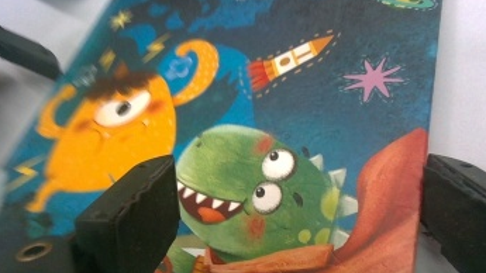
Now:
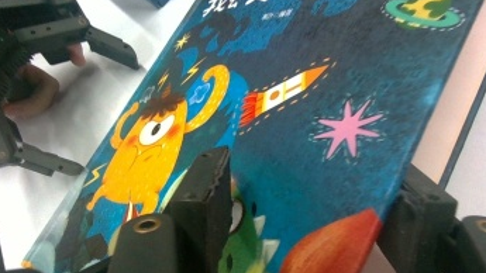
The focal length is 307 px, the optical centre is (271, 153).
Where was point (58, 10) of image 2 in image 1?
out of view
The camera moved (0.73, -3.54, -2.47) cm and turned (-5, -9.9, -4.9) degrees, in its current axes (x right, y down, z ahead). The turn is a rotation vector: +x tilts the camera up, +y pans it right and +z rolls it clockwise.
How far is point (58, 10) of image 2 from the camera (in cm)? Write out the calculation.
Same point in image 1: out of view, so can't triangulate
Estimated depth ≈ 23.2 cm
